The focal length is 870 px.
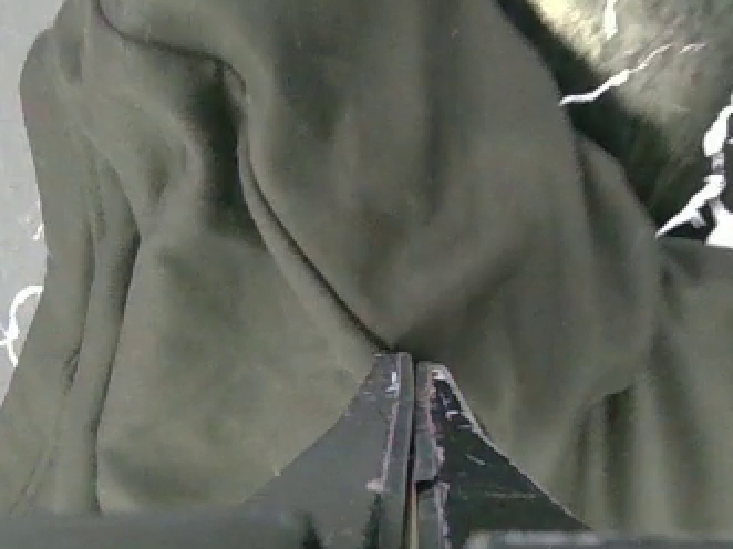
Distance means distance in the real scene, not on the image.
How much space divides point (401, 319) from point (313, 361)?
2.9 centimetres

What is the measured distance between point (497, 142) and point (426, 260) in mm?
25

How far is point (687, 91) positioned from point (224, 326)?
9.9cm

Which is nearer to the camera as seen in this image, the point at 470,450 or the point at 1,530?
the point at 1,530

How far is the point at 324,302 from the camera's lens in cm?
15.8

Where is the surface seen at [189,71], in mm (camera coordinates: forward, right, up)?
(162, -32, 37)

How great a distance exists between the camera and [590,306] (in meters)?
0.16

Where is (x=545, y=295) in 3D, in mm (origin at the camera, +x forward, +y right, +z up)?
(157, 33, -4)

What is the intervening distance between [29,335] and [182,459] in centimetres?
7.6

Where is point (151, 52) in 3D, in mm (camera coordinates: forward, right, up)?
(161, -39, 41)

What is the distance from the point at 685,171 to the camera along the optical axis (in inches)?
6.18

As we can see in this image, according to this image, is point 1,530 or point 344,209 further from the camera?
point 344,209

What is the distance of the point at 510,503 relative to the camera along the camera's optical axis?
8.1 centimetres

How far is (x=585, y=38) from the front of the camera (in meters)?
0.16

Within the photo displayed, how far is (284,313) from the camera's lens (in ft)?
0.57

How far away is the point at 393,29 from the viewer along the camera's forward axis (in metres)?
0.15

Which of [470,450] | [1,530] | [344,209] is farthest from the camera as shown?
[344,209]

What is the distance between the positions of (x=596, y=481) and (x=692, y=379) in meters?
0.03

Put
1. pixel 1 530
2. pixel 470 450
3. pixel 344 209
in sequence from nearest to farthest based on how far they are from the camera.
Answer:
pixel 1 530, pixel 470 450, pixel 344 209

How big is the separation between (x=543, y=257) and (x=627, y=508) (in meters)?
0.06

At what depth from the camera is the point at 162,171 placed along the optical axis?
17.9cm

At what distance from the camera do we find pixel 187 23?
0.15 meters
